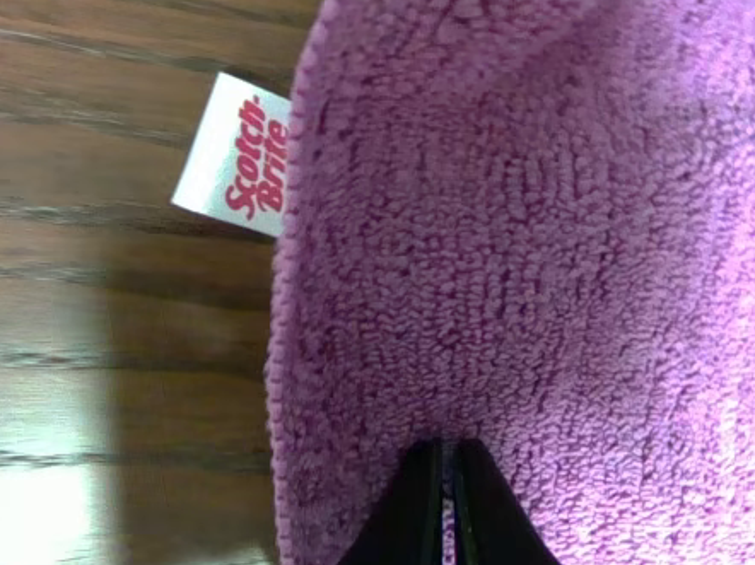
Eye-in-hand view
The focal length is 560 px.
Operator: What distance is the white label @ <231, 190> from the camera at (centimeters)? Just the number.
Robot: 8.2
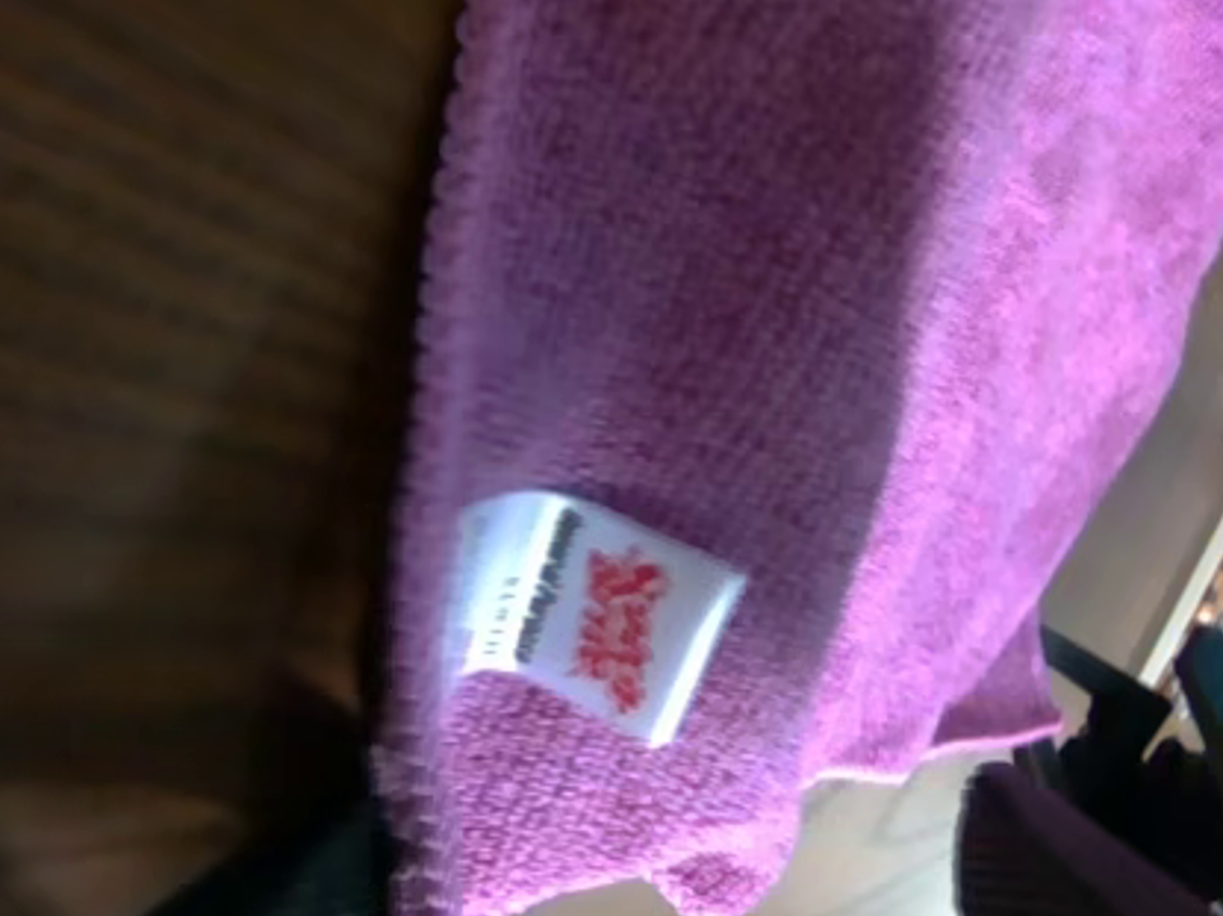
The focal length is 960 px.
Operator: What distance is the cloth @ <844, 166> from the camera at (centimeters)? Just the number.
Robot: 9.8
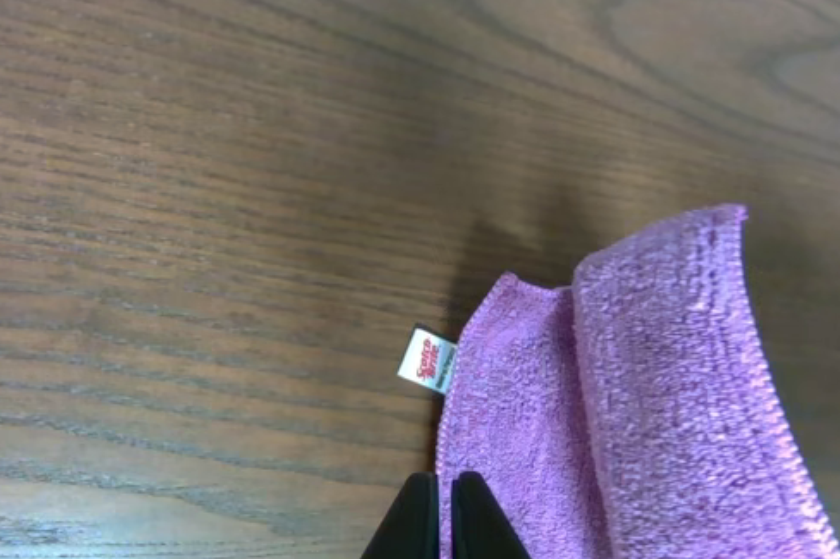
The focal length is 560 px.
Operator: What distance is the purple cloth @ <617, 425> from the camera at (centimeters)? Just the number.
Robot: 17.2
